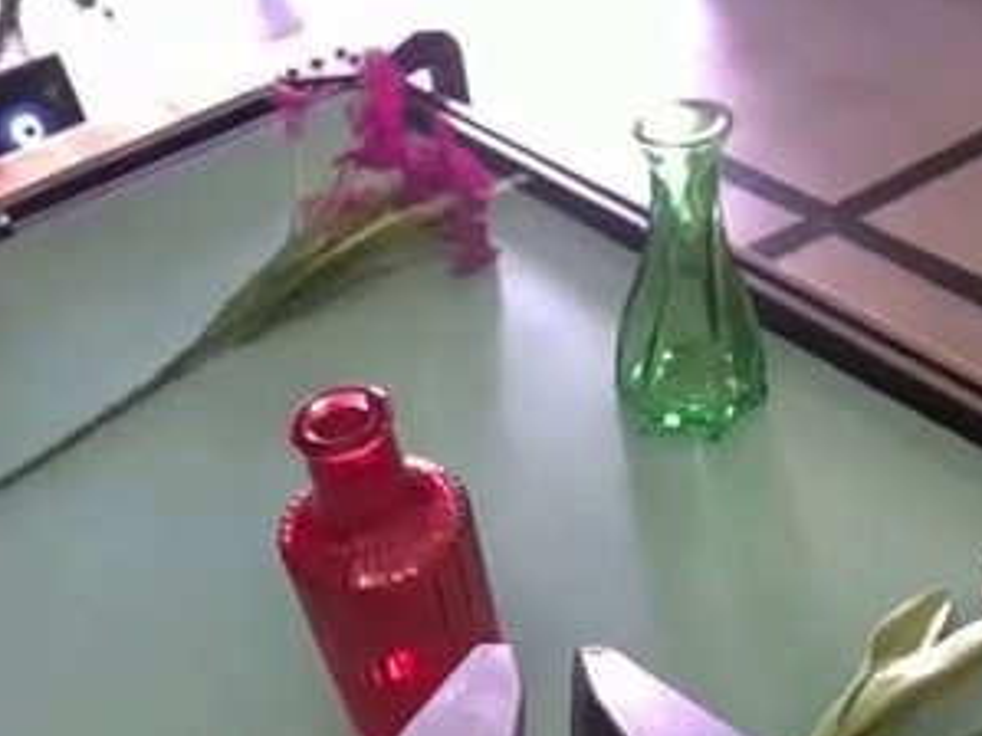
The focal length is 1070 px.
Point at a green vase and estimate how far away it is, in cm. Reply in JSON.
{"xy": [691, 376], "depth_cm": 44.5}
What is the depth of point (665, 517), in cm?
42.2
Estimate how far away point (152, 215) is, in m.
0.683
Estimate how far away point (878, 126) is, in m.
2.368
